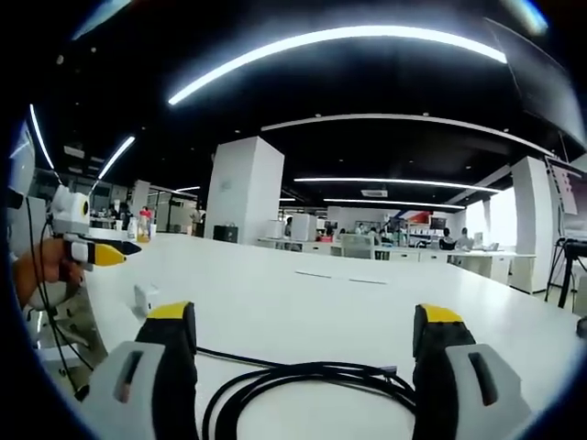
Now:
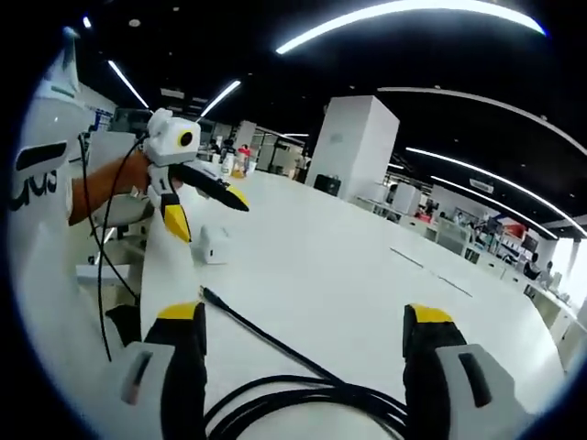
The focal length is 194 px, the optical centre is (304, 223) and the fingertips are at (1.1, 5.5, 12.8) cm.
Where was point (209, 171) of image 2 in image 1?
[115, 238]
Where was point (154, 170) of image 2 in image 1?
[71, 236]
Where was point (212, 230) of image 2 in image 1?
[144, 287]
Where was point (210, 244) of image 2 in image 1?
[146, 298]
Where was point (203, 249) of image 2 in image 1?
[141, 305]
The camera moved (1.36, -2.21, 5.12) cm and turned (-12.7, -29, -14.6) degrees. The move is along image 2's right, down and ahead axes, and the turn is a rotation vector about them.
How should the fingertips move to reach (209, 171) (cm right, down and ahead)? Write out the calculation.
In image 1: (115, 238)
Lens distortion: too large to triangulate
Depth ≈ 28.1 cm
Right of the camera ≈ -15.4 cm
Down from the camera ≈ -8.4 cm
Offset = (right, down, depth) - fingertips = (-15.4, -8.4, 28.1) - (1.1, 5.5, 12.8) = (-16.5, -13.9, 15.3) cm
Between the fingers? no
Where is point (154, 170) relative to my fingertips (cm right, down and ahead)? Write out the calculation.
In image 1: (71, 236)
Lens distortion: too large to triangulate
Depth ≈ 20.3 cm
Right of the camera ≈ -20.9 cm
Down from the camera ≈ -7.3 cm
Offset = (right, down, depth) - fingertips = (-20.9, -7.3, 20.3) - (1.1, 5.5, 12.8) = (-22.0, -12.8, 7.5) cm
Between the fingers? no
